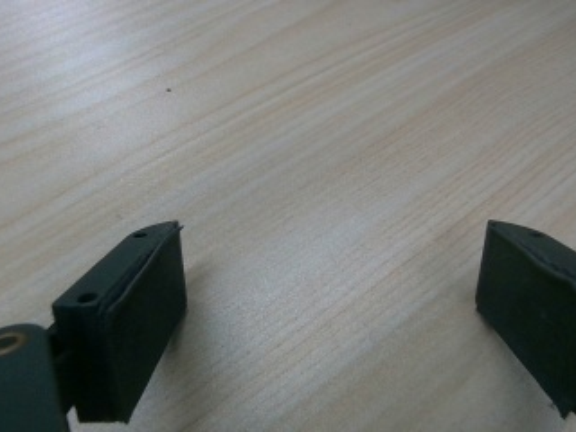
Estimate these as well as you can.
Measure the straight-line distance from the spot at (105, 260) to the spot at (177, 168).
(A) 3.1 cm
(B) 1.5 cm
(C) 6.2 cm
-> C
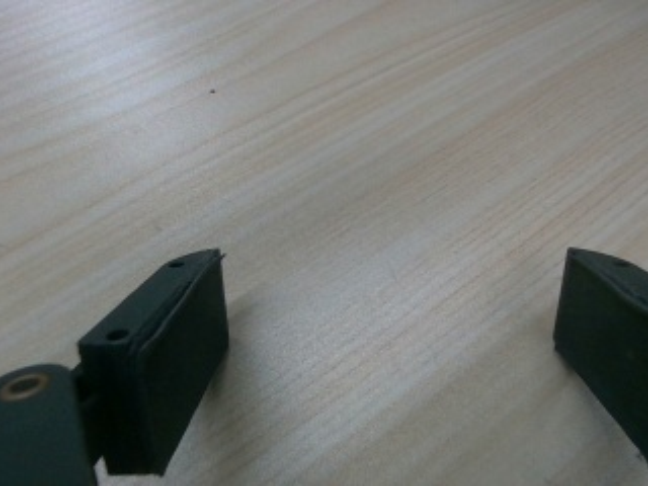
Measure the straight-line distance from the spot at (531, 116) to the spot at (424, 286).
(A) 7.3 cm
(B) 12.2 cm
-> A
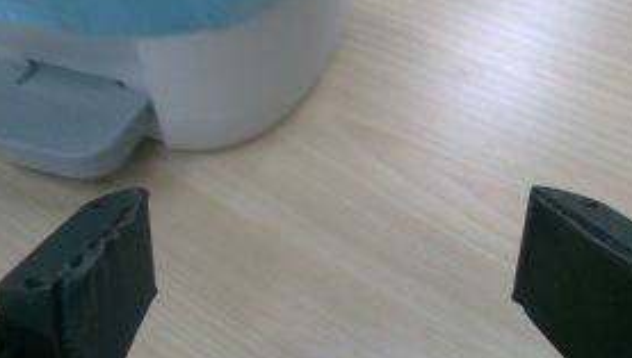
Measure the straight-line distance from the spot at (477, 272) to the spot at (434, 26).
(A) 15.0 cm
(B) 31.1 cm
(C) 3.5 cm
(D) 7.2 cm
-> A
